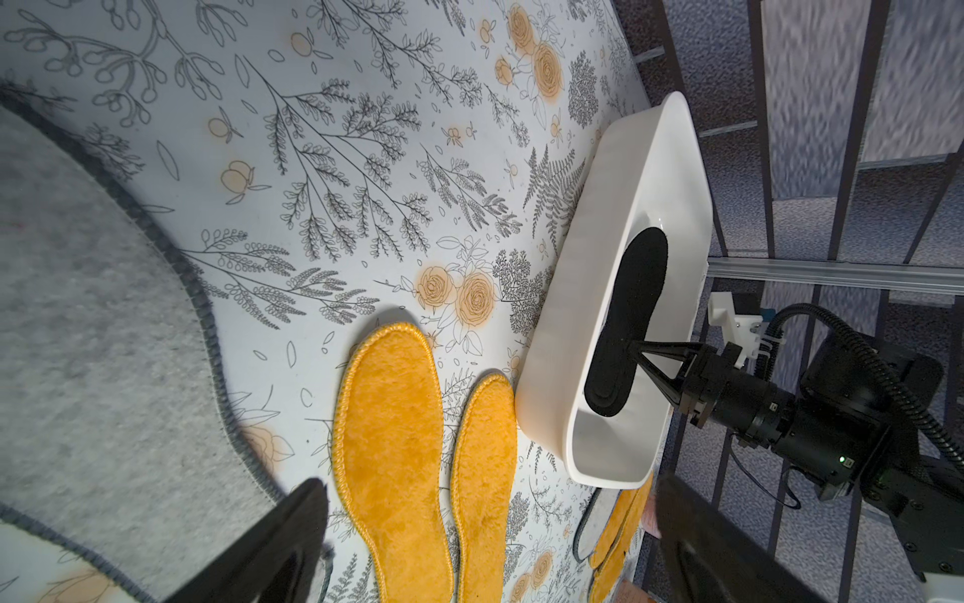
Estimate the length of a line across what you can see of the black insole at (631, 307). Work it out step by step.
Physical span: about 23.8 cm
Edge pixels: (600, 414), (655, 227)
Span in the image = sqrt((655 - 600)^2 + (414 - 227)^2) = 195 px
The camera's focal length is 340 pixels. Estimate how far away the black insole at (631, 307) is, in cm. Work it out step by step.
Distance = focal length * physical span / span in the image = 340 * 23.8 / 195 = 41.5 cm
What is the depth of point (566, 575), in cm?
44.2
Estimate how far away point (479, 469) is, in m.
0.279
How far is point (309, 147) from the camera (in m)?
0.169
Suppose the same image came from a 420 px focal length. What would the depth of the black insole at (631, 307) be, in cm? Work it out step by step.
Distance = focal length * physical span / span in the image = 420 * 23.8 / 195 = 51.3 cm
